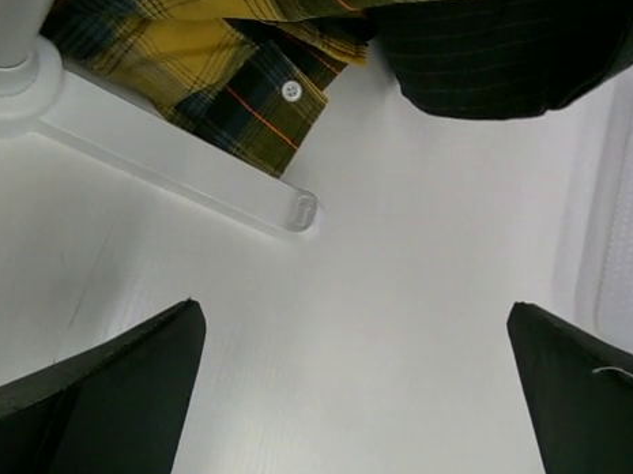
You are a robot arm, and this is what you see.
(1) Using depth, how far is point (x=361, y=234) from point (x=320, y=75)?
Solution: 4.5 inches.
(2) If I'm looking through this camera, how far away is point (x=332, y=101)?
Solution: 14.8 inches.
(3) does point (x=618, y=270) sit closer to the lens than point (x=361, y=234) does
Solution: No.
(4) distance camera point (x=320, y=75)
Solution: 13.2 inches.
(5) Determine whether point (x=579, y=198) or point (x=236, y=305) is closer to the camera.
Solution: Point (x=236, y=305).
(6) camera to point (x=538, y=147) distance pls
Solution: 20.4 inches.
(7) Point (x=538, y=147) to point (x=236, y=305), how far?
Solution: 14.1 inches.
